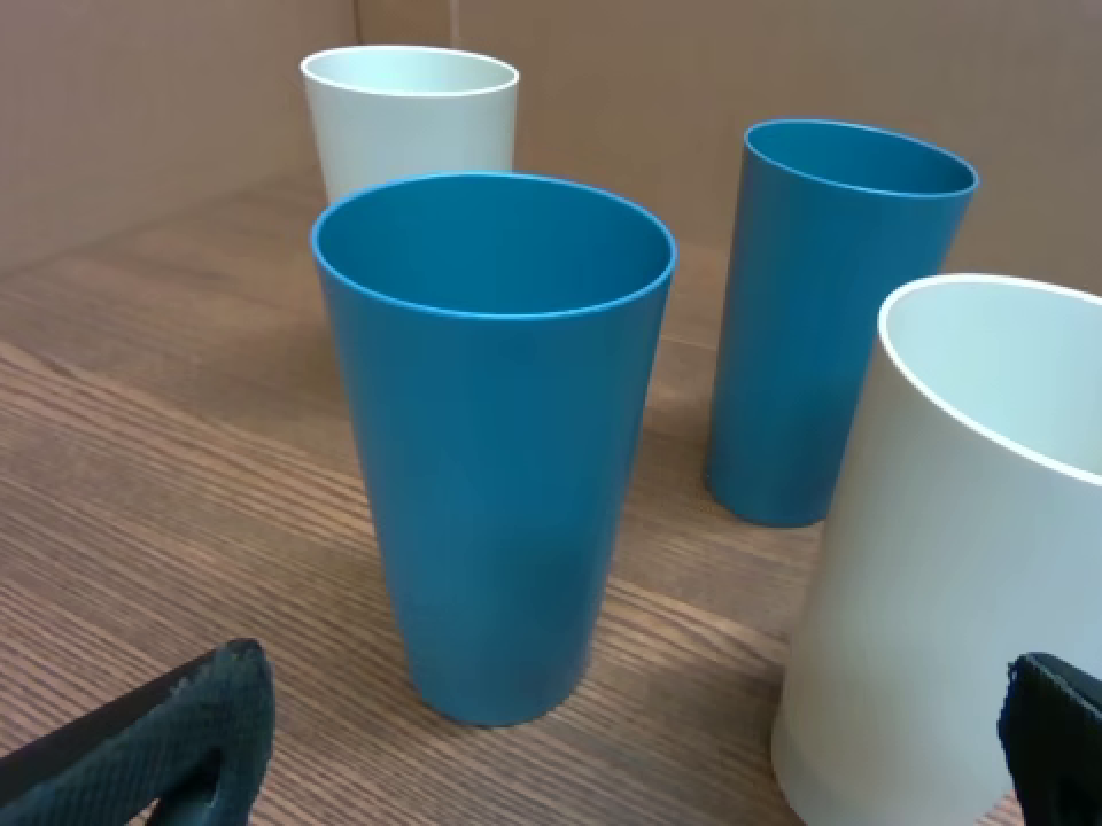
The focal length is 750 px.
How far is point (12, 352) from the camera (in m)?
0.404
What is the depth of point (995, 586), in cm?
15.5
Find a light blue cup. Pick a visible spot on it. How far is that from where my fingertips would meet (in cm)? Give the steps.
Where the fingertips would meet: at (637, 679), depth ≈ 9.5 cm
Light blue cup: at (497, 271), depth ≈ 23.8 cm
Forward = object depth - fingertip depth = 23.8 - 9.5 = 14.3 cm
Right of the fingertips ≈ -4.6 cm
Down from the fingertips ≈ -7.9 cm
Straight-line distance = √(forward² + right² + down²) = √(14.3² + (-4.6)² + (-7.9)²) = 17.0 cm
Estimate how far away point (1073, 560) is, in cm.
14.5
